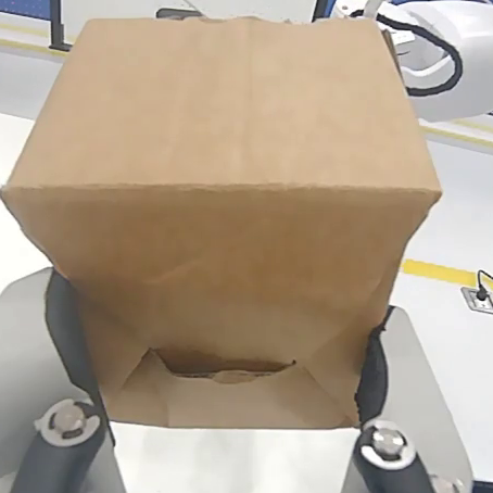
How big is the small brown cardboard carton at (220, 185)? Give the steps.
True size ≈ 10.5 cm
Edge pixels: (220, 21), (220, 427)
Apparent size = 427 - 21 = 406 px
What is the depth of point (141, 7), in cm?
286.2
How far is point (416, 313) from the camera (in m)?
1.65
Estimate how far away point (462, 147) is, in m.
2.93
